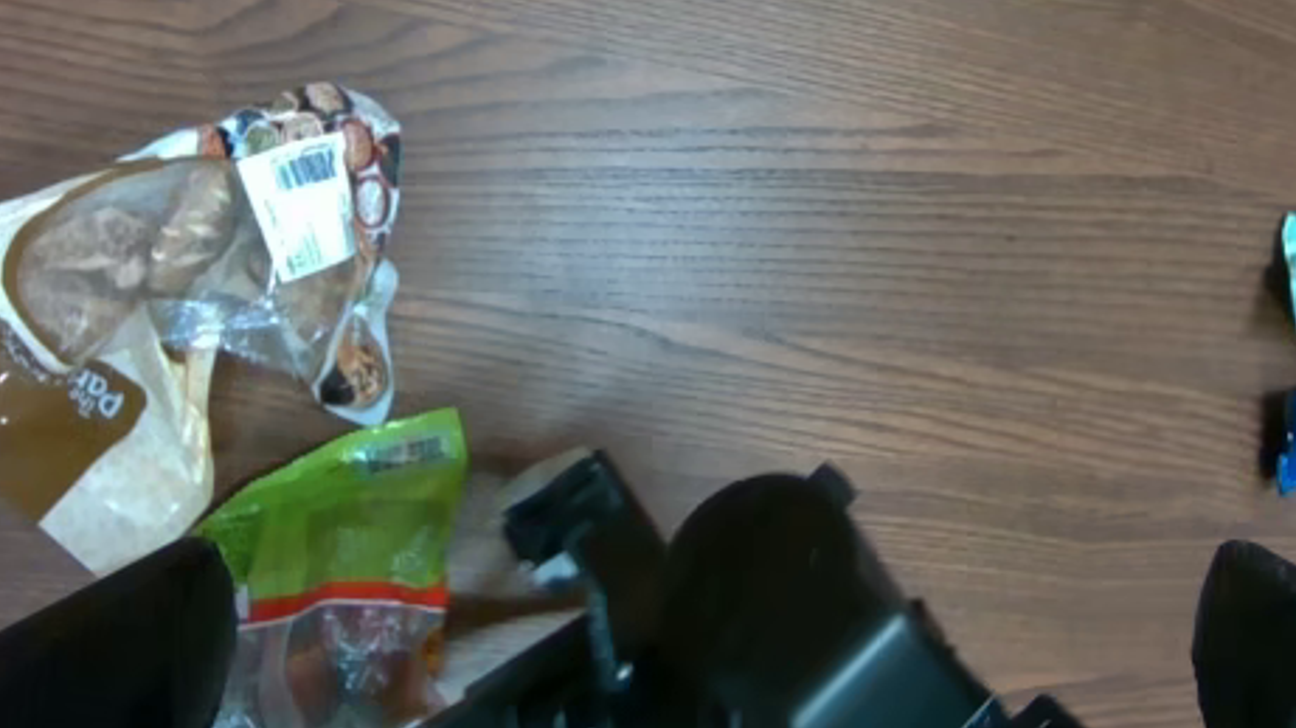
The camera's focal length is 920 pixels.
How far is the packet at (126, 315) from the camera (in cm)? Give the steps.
Physical span ≈ 13.5 cm
Opposite edges: (76, 178), (198, 510)
Span in pixels = √((198 − 76)² + (510 − 178)²) = 354 px
Distance = focal length × physical span ÷ span in pixels = 920 × 13.5 ÷ 354 = 35.1 cm
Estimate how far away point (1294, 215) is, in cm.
53.8
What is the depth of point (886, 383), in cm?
46.9
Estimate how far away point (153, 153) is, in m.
0.341
